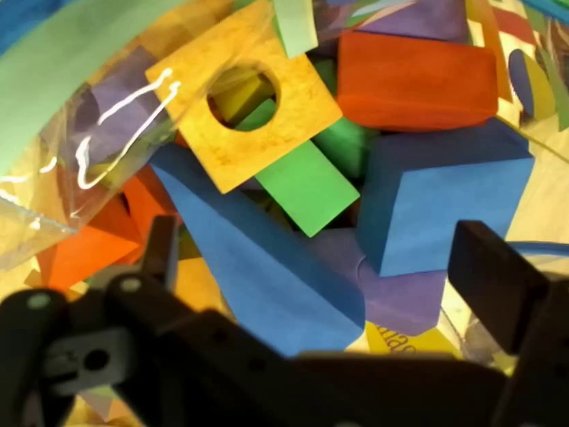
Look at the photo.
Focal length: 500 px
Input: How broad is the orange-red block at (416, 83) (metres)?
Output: It's about 0.05 metres across.
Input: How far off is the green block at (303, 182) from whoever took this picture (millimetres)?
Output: I'd say 271 millimetres.
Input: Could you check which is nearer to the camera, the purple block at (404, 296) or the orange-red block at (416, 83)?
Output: Pretty sure it's the orange-red block.
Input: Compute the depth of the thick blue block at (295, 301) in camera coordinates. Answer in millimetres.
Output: Maybe 281 millimetres.
